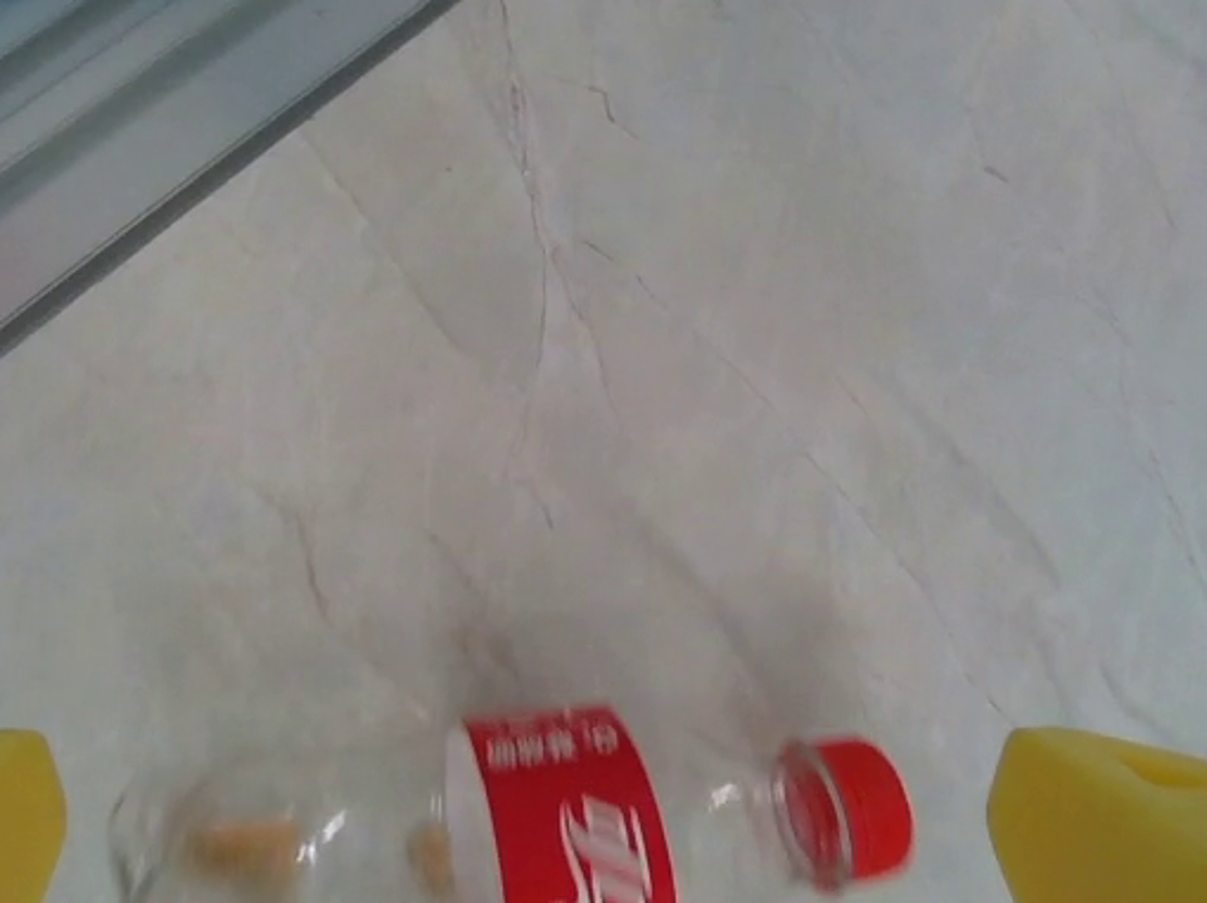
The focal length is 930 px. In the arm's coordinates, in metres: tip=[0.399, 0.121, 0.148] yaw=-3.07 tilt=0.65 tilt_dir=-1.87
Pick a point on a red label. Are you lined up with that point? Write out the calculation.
Red label: pixel (586, 868)
Spot straight below the gripper: (375, 658)
Gap right in the picture: about 0.030 m
Gap up in the picture: about -0.032 m
Picture right, in the arm's axes = (cos(yaw), sin(yaw)) = (cos(-3.07), sin(-3.07)) = (-0.997, -0.072)
Picture up, in the arm's axes = (-sin(yaw), cos(yaw)) = (0.072, -0.997)
Move = gap right * picture right + gap up * picture up = 0.030 * (-0.997, -0.072) + (-0.032) * (0.072, -0.997) = (-0.032, 0.030) m
New position = tip + move = (0.399, 0.121) + (-0.032, 0.030) = (0.367, 0.151) m
Length of the move = sqrt((-0.032)^2 + 0.030^2) = 0.044 m
Lined up (within 0.02 m)? 0.044 >= 0.02, so no
